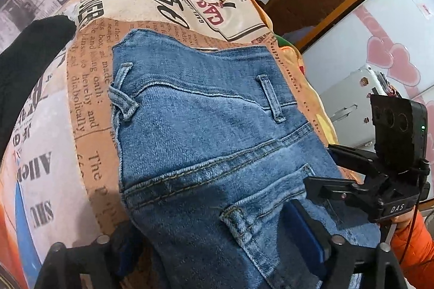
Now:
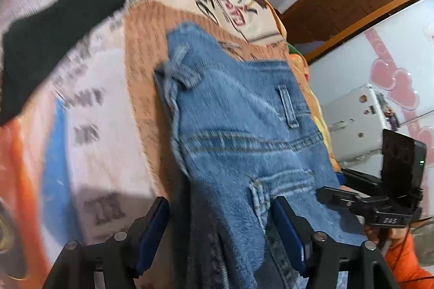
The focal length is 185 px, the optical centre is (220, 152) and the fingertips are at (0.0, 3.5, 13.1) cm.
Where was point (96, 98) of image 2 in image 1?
[43, 166]
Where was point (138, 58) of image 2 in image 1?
[84, 98]
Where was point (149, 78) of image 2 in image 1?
[98, 123]
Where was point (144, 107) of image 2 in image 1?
[93, 166]
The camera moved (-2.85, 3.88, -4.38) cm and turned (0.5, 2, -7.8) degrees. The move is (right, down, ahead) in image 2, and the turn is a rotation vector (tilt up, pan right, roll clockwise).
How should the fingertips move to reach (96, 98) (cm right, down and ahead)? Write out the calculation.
Same point in image 1: (43, 166)
Lens distortion: too large to triangulate
Depth by eye ≈ 13.0 cm
Right of the camera ≈ -10.9 cm
Down from the camera ≈ -4.8 cm
From the fingertips = (right, down, depth) - fingertips = (-10.9, -4.8, 13.0) - (0.0, 3.5, 13.1) = (-10.9, -8.3, -0.1) cm
Between the fingers? no
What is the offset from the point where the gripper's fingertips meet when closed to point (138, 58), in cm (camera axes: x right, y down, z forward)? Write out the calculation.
Same point in image 1: (84, 98)
Lens distortion: too large to triangulate
Depth by eye ≈ 16.5 cm
Right of the camera ≈ -8.8 cm
Down from the camera ≈ -10.2 cm
From the fingertips = (right, down, depth) - fingertips = (-8.8, -10.2, 16.5) - (0.0, 3.5, 13.1) = (-8.8, -13.7, 3.4) cm
Between the fingers? no
